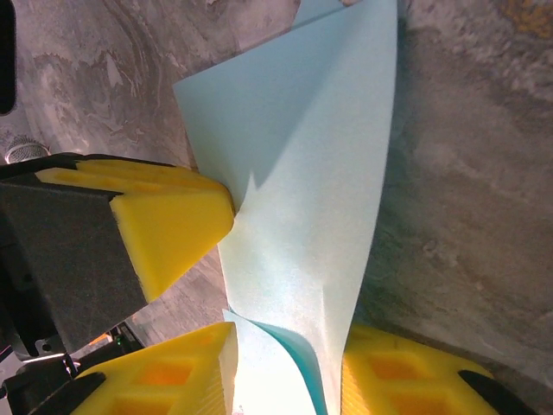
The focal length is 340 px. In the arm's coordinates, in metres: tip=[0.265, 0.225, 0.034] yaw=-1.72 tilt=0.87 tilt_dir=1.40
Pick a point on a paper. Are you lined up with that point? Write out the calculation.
Paper: at (287, 120)
Spot straight below the gripper: (330, 303)
Gap right in the picture ~ -0.017 m
Gap up in the picture ~ 0.054 m
Picture right, in the arm's axes = (cos(yaw), sin(yaw)) = (cos(-1.72), sin(-1.72)) = (-0.149, -0.989)
Picture up, in the arm's axes = (-sin(yaw), cos(yaw)) = (0.989, -0.149)
Move = gap right * picture right + gap up * picture up = -0.017 * (-0.149, -0.989) + 0.054 * (0.989, -0.149) = (0.056, 0.009) m
New position = tip + move = (0.265, 0.225) + (0.056, 0.009) = (0.321, 0.234) m
Distance to move = sqrt(0.056**2 + 0.009**2) = 0.057 m
Lined up (within 0.02 m)? 0.057 >= 0.02, so no
